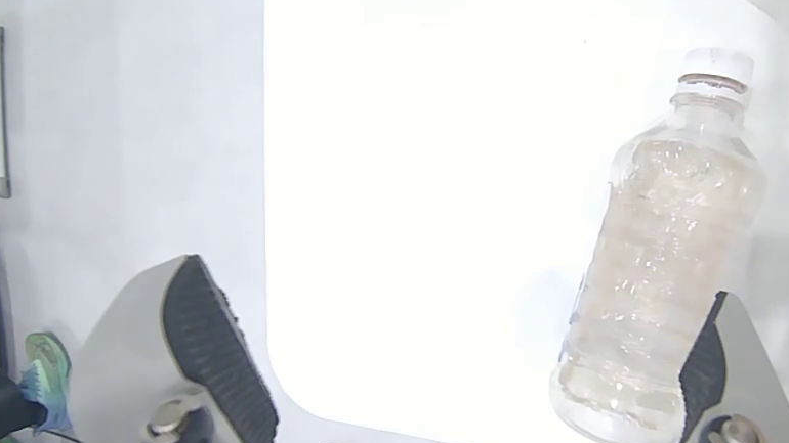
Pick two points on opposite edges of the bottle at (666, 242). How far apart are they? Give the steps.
Physical size ≈ 17.9 cm
Edges: (598, 441), (732, 51)
Size in the image = √((732 - 598)² + (441 - 51)²) = 412 px
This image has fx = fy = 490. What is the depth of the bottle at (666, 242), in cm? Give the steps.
Distance from the camera = focal length · physical size / size in the image = 490 · 17.9 / 412 = 21.3 cm
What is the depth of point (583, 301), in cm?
22.8
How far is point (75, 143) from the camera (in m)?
1.22
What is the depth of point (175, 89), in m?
1.10
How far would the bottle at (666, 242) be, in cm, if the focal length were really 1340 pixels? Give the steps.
Distance from the camera = focal length · physical size / size in the image = 1340 · 17.9 / 412 = 58.2 cm
